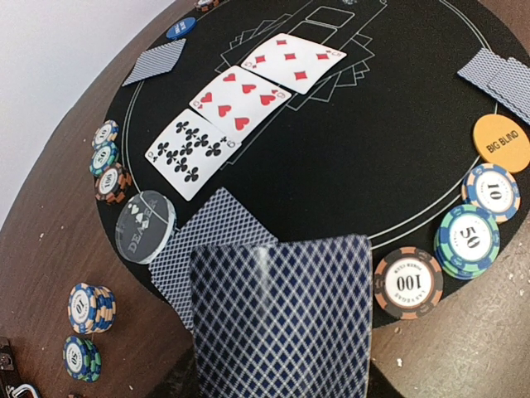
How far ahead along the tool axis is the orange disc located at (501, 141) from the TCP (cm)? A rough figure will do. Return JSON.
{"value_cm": 9}
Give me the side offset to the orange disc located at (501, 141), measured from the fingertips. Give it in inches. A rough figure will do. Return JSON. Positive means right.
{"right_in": 6}
